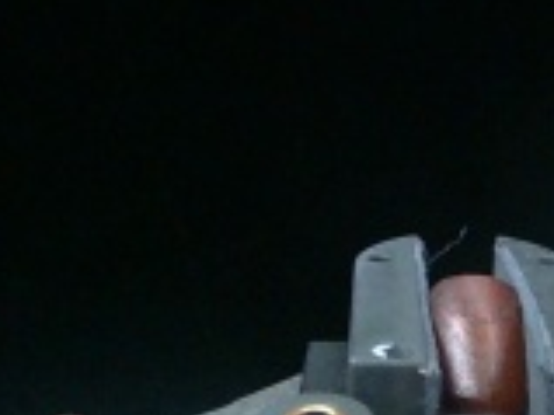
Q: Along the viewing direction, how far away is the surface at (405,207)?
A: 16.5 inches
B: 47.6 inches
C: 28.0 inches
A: B
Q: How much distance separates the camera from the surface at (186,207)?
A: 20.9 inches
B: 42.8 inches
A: B
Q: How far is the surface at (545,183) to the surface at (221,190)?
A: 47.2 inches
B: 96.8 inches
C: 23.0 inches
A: C
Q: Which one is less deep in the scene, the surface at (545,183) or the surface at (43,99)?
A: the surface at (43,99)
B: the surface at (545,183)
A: A
